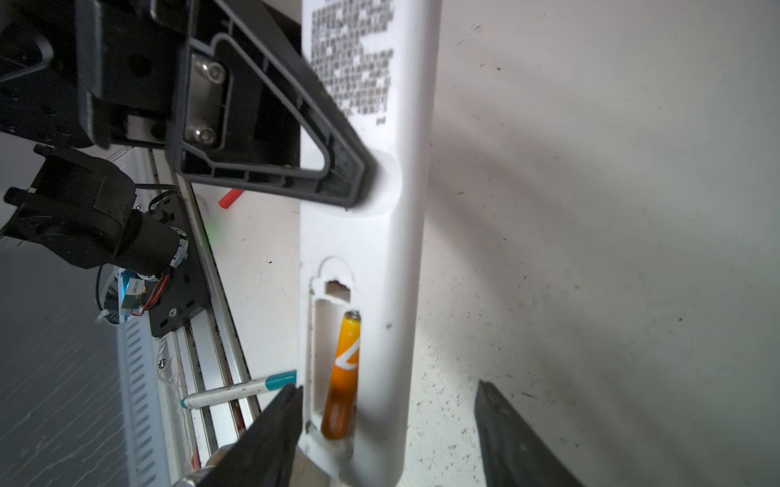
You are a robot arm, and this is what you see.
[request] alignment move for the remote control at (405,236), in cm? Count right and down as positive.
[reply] [+0.6, -5.0]
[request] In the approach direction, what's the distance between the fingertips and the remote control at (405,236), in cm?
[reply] 1.4
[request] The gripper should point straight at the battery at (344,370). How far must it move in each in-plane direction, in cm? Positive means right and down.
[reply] [-1.4, -0.6]
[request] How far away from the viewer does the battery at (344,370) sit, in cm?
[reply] 9.6
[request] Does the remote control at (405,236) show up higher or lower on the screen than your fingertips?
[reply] higher
